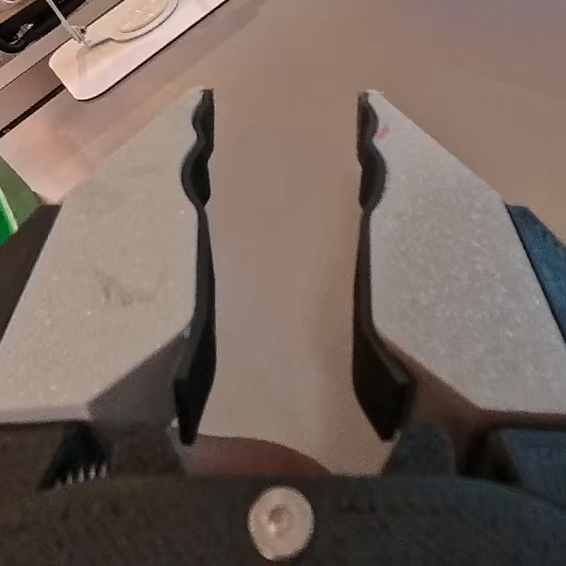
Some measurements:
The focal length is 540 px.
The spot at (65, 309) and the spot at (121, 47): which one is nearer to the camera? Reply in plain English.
It's the spot at (65, 309).

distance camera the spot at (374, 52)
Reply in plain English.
About 371 mm.

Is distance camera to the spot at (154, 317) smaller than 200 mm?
yes

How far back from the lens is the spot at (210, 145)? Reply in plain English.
Looks like 123 mm.

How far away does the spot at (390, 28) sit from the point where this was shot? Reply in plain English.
377 mm from the camera.

